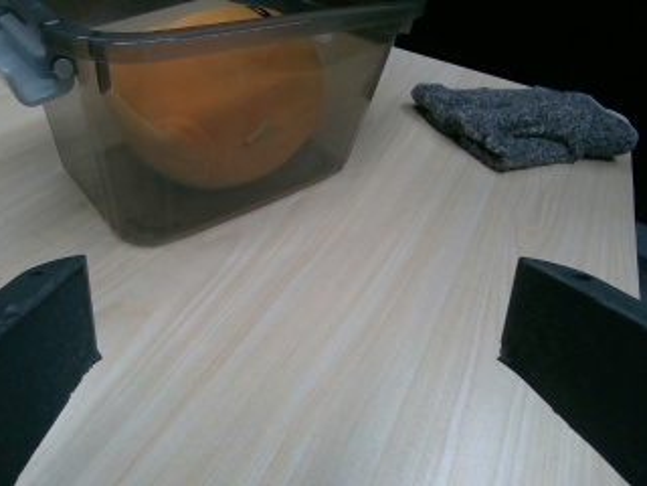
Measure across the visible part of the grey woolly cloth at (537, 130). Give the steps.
Actual size ≈ 18.1 cm
Opposite edges: (434, 126), (638, 134)
Size in the image = √((638 - 434)² + (134 - 126)²) = 204 px
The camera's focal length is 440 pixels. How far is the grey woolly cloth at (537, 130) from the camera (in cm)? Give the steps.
Depth = focal length · actual size / size in the image = 440 · 18.1 / 204 = 39.0 cm
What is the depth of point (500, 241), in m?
0.31
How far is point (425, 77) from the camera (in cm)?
51.9
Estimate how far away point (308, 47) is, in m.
0.24
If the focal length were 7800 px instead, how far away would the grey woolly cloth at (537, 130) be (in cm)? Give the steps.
Depth = focal length · actual size / size in the image = 7800 · 18.1 / 204 = 692.1 cm
